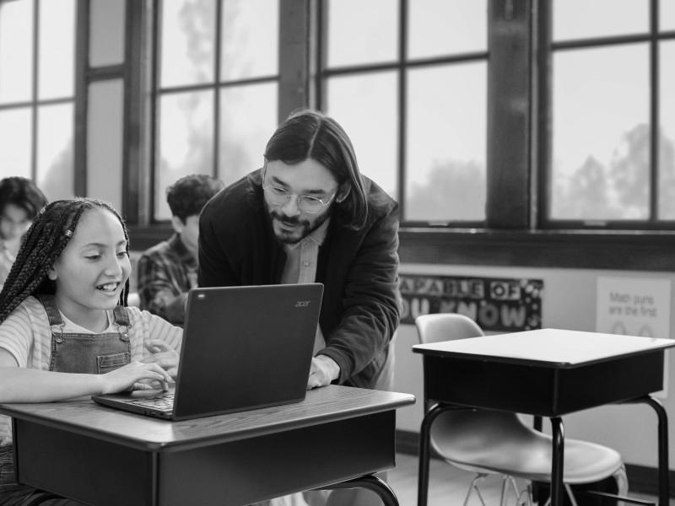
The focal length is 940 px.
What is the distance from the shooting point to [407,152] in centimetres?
463

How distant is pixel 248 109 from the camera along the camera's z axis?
531 cm

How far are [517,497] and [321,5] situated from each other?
294cm

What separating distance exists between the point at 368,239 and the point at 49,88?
4.95 m

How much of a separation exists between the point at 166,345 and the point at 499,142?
2598 millimetres

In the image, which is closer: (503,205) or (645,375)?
(645,375)

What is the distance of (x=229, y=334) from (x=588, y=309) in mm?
2706

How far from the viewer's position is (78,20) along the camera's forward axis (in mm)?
6256

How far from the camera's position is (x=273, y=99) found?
17.0 feet

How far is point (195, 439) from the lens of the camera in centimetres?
139

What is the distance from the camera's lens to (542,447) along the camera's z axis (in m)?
2.85

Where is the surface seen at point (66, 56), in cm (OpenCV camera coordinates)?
(-189, -138, 651)

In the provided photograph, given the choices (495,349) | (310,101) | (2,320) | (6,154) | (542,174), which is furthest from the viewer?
(6,154)

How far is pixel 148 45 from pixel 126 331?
4138 millimetres

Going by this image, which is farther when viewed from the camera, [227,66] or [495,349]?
[227,66]

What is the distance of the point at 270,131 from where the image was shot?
17.1ft

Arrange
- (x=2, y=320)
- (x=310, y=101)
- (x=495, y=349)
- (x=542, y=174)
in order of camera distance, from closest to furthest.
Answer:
(x=2, y=320), (x=495, y=349), (x=542, y=174), (x=310, y=101)

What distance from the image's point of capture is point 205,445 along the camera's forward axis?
1.43m

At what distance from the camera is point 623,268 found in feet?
12.5

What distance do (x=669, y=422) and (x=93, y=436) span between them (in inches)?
114

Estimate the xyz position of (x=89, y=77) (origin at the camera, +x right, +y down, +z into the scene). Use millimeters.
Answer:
(-1645, -1168, 6191)

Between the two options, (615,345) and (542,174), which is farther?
(542,174)

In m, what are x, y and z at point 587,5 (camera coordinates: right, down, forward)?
(1.08, -1.07, 4.05)
